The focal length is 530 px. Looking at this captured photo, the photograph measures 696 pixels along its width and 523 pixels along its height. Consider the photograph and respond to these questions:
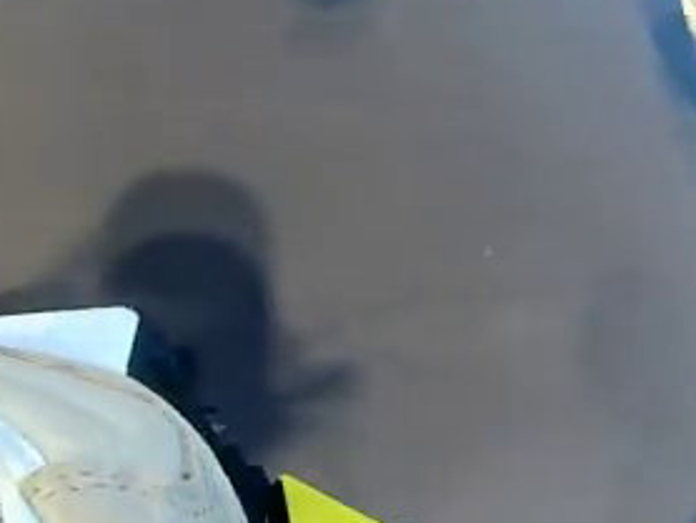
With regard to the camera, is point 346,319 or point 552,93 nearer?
point 346,319

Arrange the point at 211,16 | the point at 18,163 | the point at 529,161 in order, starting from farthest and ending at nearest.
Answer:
the point at 529,161
the point at 211,16
the point at 18,163

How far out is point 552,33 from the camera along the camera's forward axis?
27.9cm

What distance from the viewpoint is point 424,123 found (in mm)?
244

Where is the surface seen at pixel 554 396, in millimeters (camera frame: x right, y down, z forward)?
(110, 68, 255)

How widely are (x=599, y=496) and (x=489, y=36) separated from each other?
262mm

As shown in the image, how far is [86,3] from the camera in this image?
20.1 cm

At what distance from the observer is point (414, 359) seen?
0.762ft

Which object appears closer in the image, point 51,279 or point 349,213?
point 51,279

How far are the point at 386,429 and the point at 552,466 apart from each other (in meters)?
0.103

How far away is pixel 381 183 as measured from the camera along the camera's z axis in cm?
23.4

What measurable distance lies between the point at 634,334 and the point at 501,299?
103mm

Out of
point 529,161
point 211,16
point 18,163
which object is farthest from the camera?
point 529,161

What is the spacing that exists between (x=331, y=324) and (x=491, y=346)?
0.266ft

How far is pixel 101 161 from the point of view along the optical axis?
198mm

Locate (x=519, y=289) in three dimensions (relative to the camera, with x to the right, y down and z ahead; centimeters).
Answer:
(8.5, 1.3, 25.3)

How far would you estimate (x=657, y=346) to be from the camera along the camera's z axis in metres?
0.284

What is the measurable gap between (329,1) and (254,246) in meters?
0.127

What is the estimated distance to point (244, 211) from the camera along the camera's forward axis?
0.215 meters

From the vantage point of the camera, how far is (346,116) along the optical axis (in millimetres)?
232

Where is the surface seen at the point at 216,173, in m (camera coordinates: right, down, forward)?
(-0.054, -0.037, 0.212)

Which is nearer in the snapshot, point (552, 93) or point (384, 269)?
point (384, 269)

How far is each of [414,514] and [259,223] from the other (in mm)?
150
